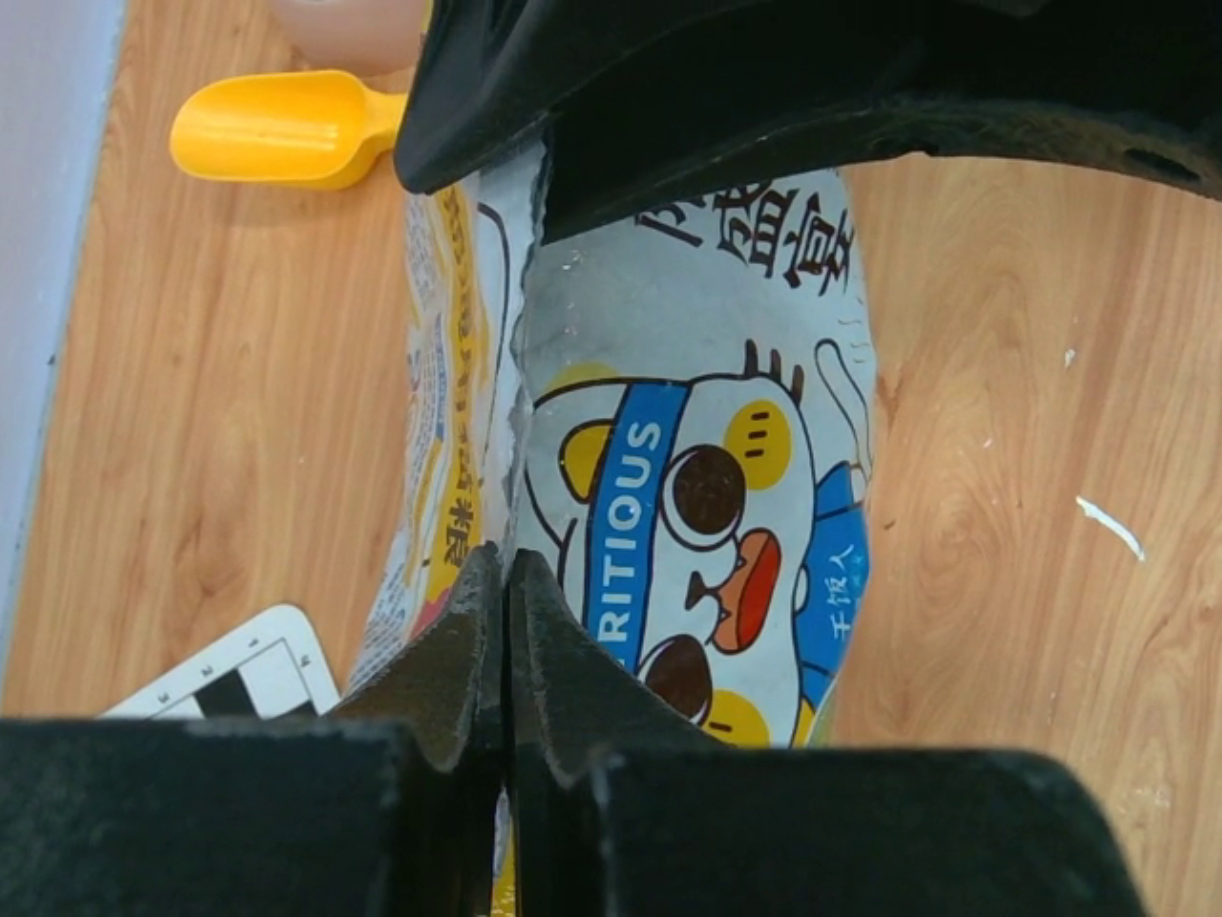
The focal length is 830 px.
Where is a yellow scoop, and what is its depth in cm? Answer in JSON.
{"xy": [279, 128], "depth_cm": 43.1}
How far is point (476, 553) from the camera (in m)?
0.138
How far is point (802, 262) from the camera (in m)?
0.221
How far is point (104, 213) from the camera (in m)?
0.537
